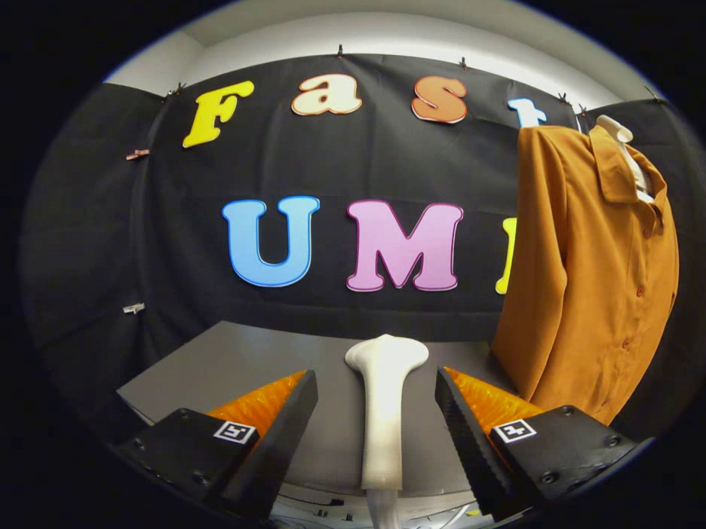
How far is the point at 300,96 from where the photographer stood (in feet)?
2.263

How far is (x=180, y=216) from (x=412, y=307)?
0.949m

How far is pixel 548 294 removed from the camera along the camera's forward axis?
206mm

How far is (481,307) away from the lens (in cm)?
78.5

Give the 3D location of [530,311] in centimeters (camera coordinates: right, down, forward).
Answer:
(21.3, 6.4, 23.6)

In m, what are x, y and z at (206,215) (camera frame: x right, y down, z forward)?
(-0.541, -0.208, 0.773)

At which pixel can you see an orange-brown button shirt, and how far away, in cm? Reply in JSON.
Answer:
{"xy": [588, 277], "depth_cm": 19.8}

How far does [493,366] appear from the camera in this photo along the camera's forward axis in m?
0.302

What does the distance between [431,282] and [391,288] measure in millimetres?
134

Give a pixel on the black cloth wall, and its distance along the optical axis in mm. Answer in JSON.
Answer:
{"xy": [313, 172], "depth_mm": 752}

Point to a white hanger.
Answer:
(621, 134)

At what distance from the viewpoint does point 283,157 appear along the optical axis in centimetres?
74.0

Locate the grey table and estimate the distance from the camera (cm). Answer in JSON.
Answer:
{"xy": [222, 368], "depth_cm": 32.1}

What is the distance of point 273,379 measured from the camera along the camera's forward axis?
0.307 metres

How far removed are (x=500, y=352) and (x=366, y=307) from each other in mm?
533

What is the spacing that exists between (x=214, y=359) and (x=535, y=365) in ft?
1.565

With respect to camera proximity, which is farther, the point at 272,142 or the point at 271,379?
the point at 272,142

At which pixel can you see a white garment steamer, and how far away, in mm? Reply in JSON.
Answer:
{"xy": [385, 409], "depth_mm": 211}

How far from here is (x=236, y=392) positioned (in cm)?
26.7

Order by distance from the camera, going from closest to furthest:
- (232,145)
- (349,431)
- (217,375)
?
(349,431)
(217,375)
(232,145)

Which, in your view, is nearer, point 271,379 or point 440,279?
point 271,379

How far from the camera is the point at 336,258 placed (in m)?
0.796
